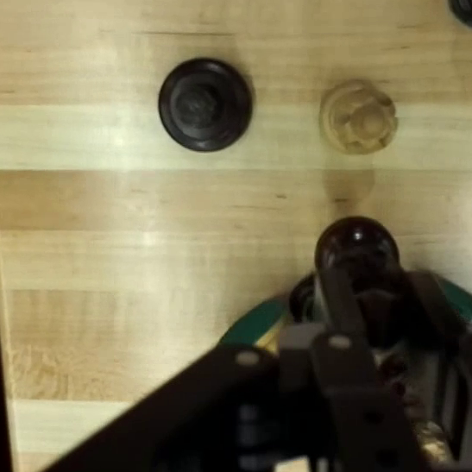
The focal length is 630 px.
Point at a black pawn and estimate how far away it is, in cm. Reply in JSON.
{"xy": [206, 105], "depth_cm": 23.8}
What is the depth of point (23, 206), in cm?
26.6
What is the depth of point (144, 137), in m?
0.256
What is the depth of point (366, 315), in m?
0.161
